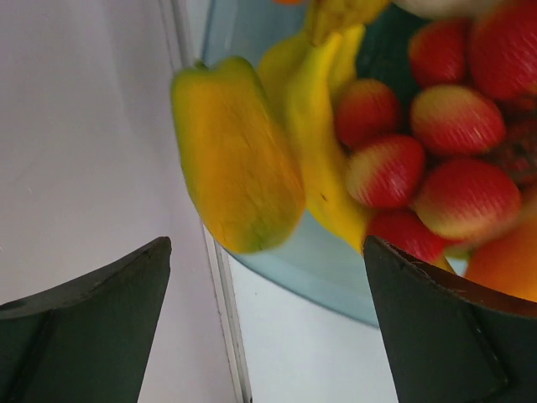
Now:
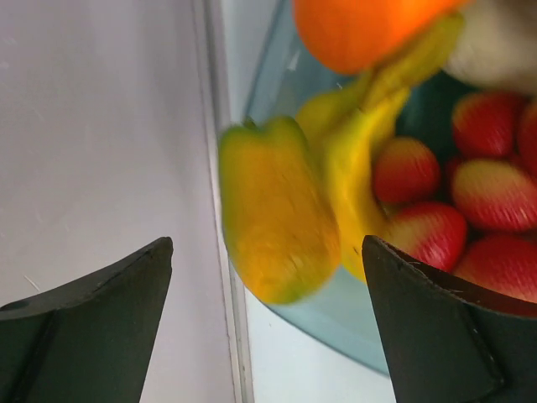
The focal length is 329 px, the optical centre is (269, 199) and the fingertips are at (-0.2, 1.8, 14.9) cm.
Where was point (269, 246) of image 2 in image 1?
[227, 187]
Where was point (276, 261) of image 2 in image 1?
[236, 202]
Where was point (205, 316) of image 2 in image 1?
[194, 293]
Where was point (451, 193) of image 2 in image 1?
[410, 123]
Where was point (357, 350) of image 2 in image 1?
[339, 303]
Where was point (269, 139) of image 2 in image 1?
[220, 78]
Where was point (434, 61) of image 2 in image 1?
out of view
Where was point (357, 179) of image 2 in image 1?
[318, 121]
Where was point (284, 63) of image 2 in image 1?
[237, 6]
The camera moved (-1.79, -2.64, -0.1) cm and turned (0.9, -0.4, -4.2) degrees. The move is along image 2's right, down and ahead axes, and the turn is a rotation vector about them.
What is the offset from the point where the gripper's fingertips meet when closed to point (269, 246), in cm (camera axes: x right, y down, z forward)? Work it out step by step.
Same point in image 1: (227, 187)
Lens distortion: small
Without the rotation = (227, 187) rotated by (-0.9, 0.4, 4.2) degrees = (230, 189)
Parallax in y = 189 − 246 = -57 px
Pixels from centre = 189 − 199 = -10 px
Depth = (focal length × move down − pixels from centre × move ahead) / parallax = (329 × (-2.64) − (-10) × (-0.1)) / (-57) = (-868.56 − 1) / (-57) = -869.56 / (-57) = 15.3 cm
Right of the camera = (x − centre x) × depth / focal length = (269 − 269) × 15.3 / 329 = 0.0 cm
Down from the camera = (y − centre y) × depth / focal length = (246 − 199) × 15.3 / 329 = 2.2 cm
From the fingertips = (right, down, depth) − fingertips = (0.0, 2.2, 15.3) − (-0.2, 1.8, 14.9) = (0.2, 0.4, 0.4) cm
Between the fingers? yes
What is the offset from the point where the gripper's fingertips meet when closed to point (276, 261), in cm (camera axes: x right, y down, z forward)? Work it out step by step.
Same point in image 1: (236, 202)
Lens distortion: small
Without the rotation = (236, 202) rotated by (-0.9, 0.4, 4.2) degrees = (238, 205)
Parallax in y = 205 − 261 = -56 px
Pixels from centre = 205 − 199 = 6 px
Depth = (focal length × move down − pixels from centre × move ahead) / parallax = (329 × (-2.64) − 6 × (-0.1)) / (-56) = (-868.56 − (-0.6)) / (-56) = -867.96 / (-56) = 15.5 cm
Right of the camera = (x − centre x) × depth / focal length = (276 − 269) × 15.5 / 329 = 0.3 cm
Down from the camera = (y − centre y) × depth / focal length = (261 − 199) × 15.5 / 329 = 2.9 cm
From the fingertips = (right, down, depth) − fingertips = (0.3, 2.9, 15.5) − (-0.2, 1.8, 14.9) = (0.5, 1.1, 0.6) cm
Between the fingers? maybe
